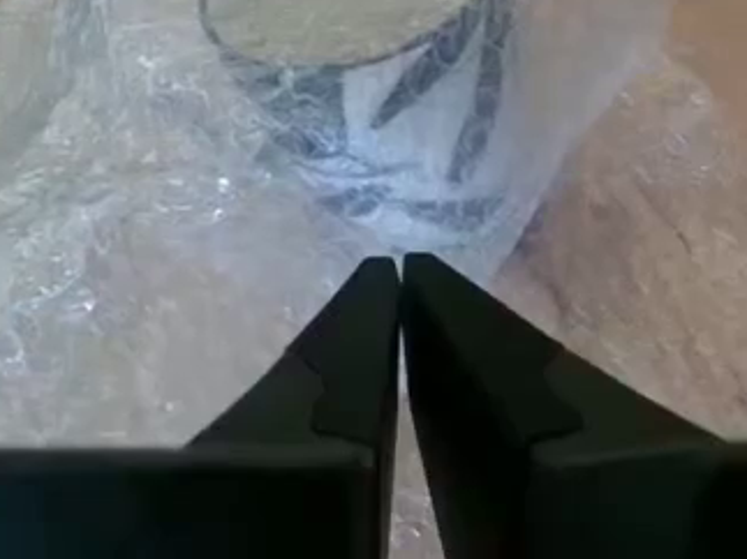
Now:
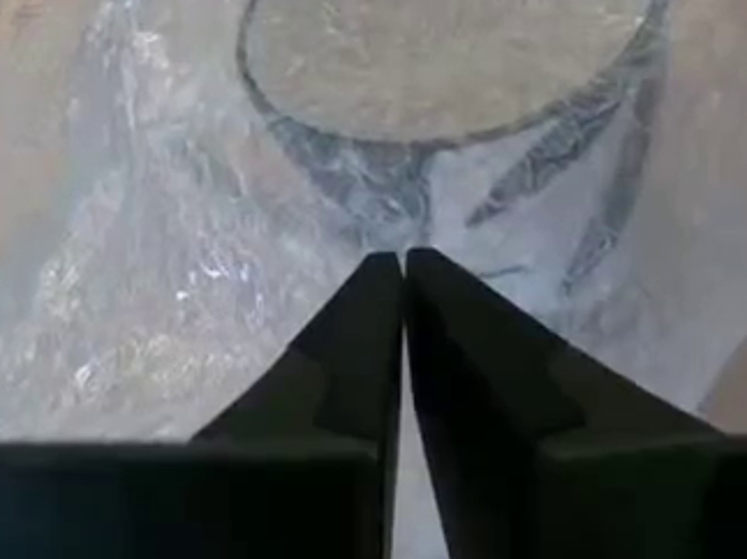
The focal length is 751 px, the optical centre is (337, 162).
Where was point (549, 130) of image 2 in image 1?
[429, 46]
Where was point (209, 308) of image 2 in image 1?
[179, 235]
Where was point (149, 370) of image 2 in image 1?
[132, 287]
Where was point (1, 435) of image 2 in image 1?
[10, 349]
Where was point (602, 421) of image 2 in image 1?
on the gripper
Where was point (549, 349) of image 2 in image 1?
on the gripper
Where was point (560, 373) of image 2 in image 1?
on the gripper
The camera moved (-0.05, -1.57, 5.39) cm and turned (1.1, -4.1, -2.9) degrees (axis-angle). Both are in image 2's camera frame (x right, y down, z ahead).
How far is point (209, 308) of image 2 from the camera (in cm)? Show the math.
Same point in image 1: (179, 235)
Lens distortion: small
Corrected for the turn = (179, 235) rotated by (-1.1, 4.1, 2.9) degrees = (230, 242)
Disparity in y = 242 − 308 = -66 px
Pixels from centre = 242 − 162 = 80 px
Depth = (focal length × move down − pixels from centre × move ahead) ÷ disparity = (751 × (-1.57) − 80 × 5.39) ÷ (-66) = (-1179.07 − 431.2) ÷ (-66) = -1610.27 ÷ (-66) = 24.4 cm
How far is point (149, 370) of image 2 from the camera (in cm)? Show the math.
Same point in image 1: (132, 287)
Lens distortion: small
Corrected for the turn = (132, 287) rotated by (-1.1, 4.1, 2.9) degrees = (182, 291)
Disparity in y = 291 − 370 = -79 px
Pixels from centre = 291 − 162 = 129 px
Depth = (focal length × move down − pixels from centre × move ahead) ÷ disparity = (751 × (-1.57) − 129 × 5.39) ÷ (-79) = (-1179.07 − 695.31) ÷ (-79) = -1874.38 ÷ (-79) = 23.7 cm
